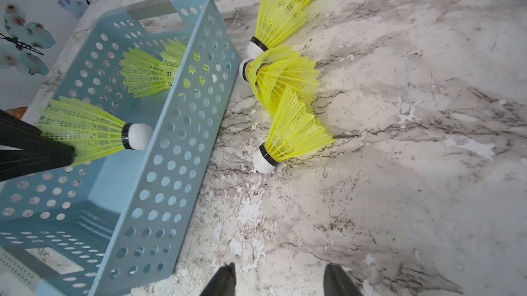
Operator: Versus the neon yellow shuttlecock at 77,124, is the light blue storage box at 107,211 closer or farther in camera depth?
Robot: farther
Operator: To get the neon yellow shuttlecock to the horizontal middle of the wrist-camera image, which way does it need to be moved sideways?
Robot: right
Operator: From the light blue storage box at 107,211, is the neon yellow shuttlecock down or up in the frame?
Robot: up
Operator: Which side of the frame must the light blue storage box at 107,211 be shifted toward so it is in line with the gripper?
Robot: right
